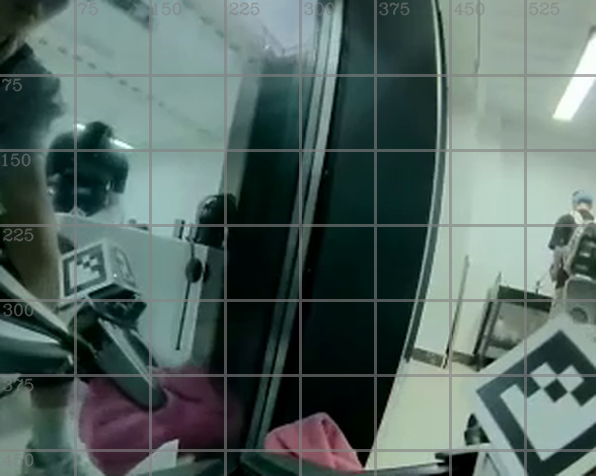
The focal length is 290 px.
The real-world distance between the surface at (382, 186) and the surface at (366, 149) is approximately 1.4 in.
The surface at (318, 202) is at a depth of 10.7 in.
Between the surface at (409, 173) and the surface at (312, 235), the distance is 3.8 in.
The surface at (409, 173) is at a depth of 9.9 in.
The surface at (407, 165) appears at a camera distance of 9.9 in.
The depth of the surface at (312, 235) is 10.6 in.
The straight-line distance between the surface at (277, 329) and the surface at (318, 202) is 4.8 in.
